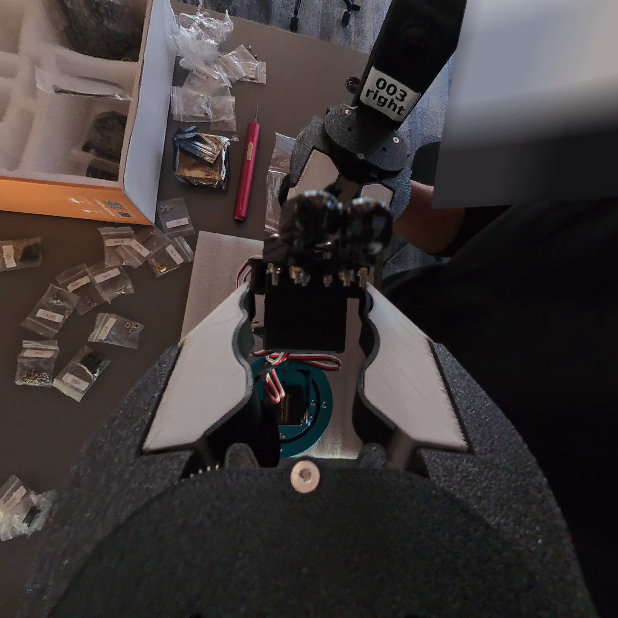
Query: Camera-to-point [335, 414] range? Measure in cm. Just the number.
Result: 39.1
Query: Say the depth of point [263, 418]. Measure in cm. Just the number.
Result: 27.5
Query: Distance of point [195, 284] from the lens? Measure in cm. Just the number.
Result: 37.9
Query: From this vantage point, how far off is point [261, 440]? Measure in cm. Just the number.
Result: 27.9
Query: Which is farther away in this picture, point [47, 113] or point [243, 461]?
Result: point [47, 113]
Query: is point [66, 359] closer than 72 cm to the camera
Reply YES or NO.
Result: YES.
